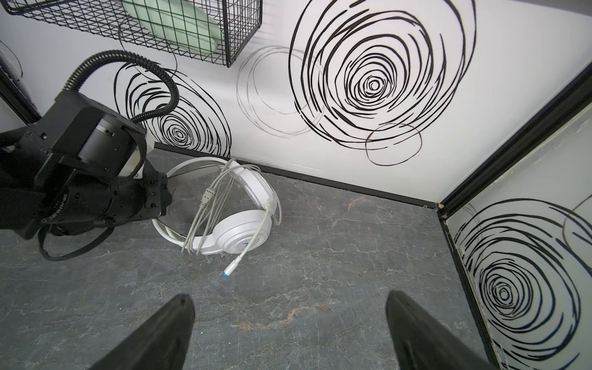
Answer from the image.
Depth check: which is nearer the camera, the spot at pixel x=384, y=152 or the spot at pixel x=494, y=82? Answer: The spot at pixel x=494, y=82.
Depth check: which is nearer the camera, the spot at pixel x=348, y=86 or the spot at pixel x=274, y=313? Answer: The spot at pixel x=274, y=313.
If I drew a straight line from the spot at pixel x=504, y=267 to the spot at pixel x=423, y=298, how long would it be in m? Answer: 0.179 metres.
